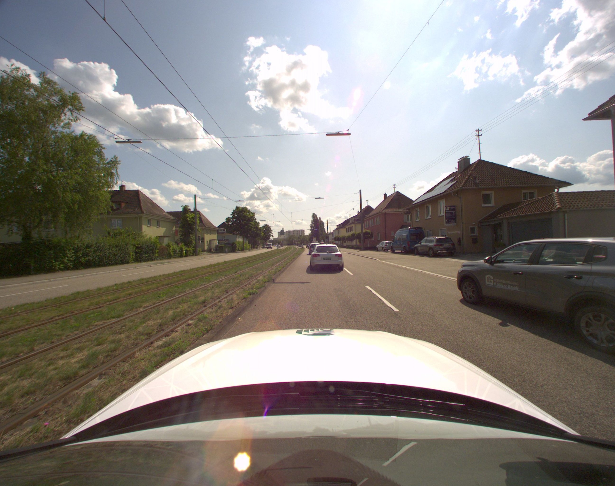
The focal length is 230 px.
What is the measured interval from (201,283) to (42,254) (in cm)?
1772

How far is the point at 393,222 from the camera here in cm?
4133

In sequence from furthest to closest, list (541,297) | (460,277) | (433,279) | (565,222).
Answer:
(565,222) → (433,279) → (460,277) → (541,297)

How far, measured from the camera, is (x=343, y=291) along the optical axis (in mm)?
7143

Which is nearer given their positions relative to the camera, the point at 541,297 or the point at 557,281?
the point at 557,281

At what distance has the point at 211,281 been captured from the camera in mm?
10018

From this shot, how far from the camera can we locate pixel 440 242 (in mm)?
18588

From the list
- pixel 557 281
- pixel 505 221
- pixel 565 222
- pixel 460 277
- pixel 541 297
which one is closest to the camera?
pixel 557 281

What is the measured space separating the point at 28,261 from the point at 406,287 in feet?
82.2

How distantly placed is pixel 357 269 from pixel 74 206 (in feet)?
73.1

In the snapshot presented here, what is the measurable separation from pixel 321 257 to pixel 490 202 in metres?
17.7

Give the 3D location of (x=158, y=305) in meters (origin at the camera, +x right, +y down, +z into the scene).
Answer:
(-3.88, 1.60, 6.09)

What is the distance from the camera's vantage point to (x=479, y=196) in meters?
19.4

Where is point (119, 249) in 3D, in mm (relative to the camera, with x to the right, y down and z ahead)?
(-19447, 683, 24230)

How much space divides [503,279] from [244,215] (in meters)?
59.6

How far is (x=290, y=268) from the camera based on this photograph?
1406cm

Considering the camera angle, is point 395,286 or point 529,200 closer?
point 395,286

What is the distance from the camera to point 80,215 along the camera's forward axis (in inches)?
752

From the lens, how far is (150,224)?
35.6 meters

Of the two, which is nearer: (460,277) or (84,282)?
(460,277)

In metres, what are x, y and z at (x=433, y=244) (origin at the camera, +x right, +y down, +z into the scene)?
(10.50, 0.12, 18.99)

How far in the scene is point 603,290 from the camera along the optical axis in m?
3.08

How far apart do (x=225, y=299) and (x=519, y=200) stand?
24685 mm
